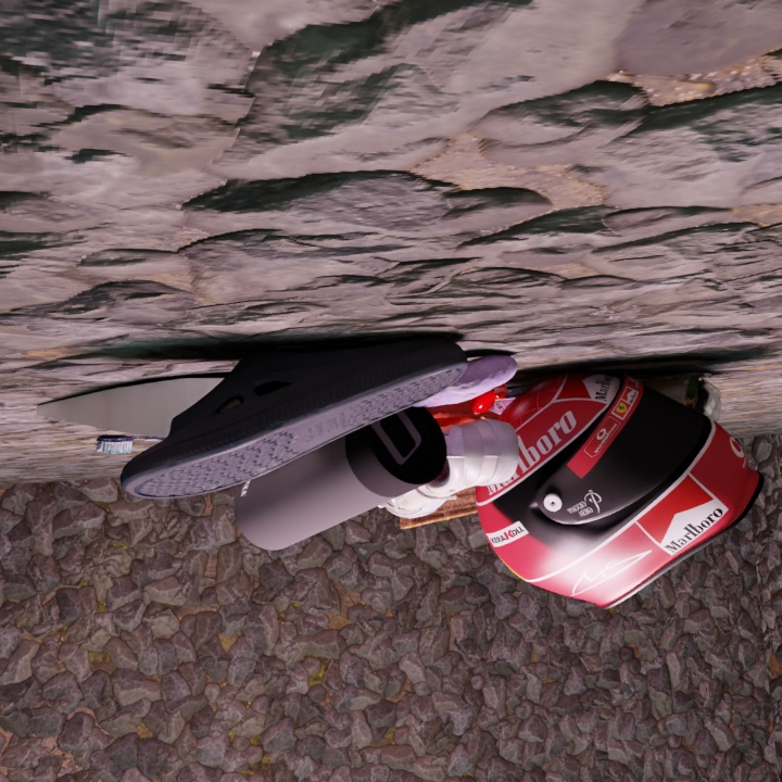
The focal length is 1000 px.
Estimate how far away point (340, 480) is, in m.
0.90
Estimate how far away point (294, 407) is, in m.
0.70
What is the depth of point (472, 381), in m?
0.85
